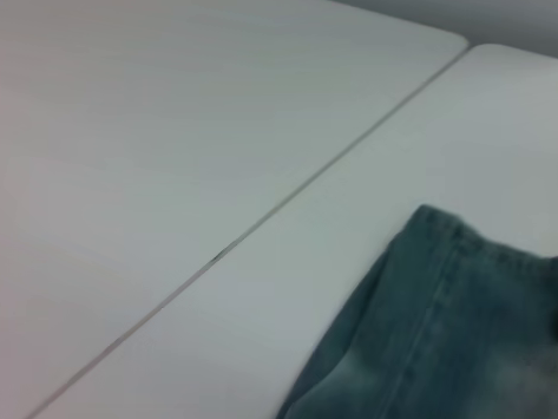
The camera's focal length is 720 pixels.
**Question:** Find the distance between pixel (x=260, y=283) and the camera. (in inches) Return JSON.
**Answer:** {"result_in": 21.0}

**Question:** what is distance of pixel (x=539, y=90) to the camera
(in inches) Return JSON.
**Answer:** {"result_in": 30.3}

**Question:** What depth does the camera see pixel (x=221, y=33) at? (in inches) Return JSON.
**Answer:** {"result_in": 34.9}

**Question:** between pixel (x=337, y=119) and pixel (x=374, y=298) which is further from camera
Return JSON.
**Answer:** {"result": "pixel (x=337, y=119)"}

